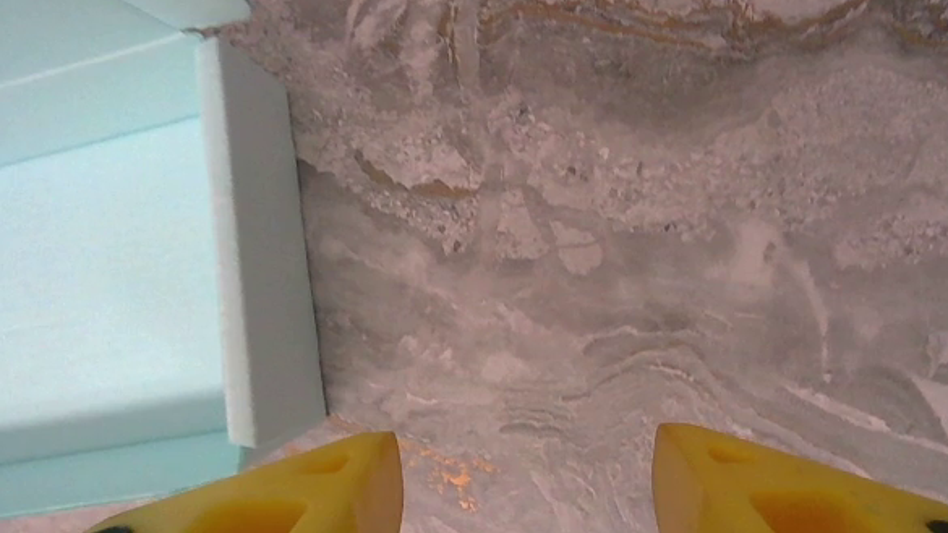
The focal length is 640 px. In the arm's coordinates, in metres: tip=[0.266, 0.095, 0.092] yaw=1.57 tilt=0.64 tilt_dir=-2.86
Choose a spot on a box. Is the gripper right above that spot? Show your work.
Box: pixel (159, 363)
Going straight down, the gripper lands at: (586, 398)
Offset right in the picture ≈ -0.130 m
Offset up in the picture ≈ 0.011 m
Picture right, in the arm's axes = (cos(yaw), sin(yaw)) = (cos(1.57), sin(1.57)) = (0.001, 1.000)
Picture up, in the arm's axes = (-sin(yaw), cos(yaw)) = (-1.000, 0.001)
Move = offset right × picture right + offset up × picture up = -0.130 × (0.001, 1.000) + 0.011 × (-1.000, 0.001) = (-0.011, -0.130) m
Goal = tip + move = (0.266, 0.095) + (-0.011, -0.130) = (0.255, -0.035) m
Length of the move = √((-0.011)² + (-0.130)²) = 0.130 m
Lined up (within 0.02 m)? 0.130 ≥ 0.02, so no
